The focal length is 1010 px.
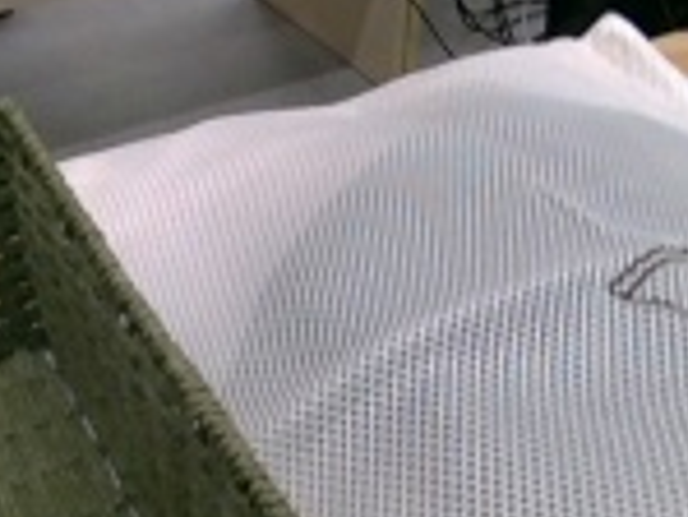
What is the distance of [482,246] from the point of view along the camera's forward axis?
397mm

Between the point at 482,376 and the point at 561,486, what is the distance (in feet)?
0.16

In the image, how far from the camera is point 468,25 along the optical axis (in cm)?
195.9

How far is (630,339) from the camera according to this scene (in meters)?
0.36

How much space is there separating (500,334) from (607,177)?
0.11 m

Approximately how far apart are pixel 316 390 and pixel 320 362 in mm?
13

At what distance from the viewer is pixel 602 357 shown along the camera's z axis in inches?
14.04

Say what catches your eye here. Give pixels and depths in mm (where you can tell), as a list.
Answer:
- green woven basket [140, 366]: 289 mm
- white mesh bag [533, 394]

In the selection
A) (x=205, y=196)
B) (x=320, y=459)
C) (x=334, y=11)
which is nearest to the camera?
(x=320, y=459)

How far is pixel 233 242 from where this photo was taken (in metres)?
0.45

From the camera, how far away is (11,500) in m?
0.36

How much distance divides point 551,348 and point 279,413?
0.10 metres

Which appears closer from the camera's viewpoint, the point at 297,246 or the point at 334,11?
the point at 297,246

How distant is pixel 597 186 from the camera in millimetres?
429

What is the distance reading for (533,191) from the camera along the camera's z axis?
42.6 cm

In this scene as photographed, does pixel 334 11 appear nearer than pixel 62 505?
No

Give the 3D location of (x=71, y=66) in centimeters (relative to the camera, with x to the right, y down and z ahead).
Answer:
(-53.9, -37.7, 196.1)

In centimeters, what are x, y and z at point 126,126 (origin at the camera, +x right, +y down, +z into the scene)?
(-39.3, -23.6, 179.4)
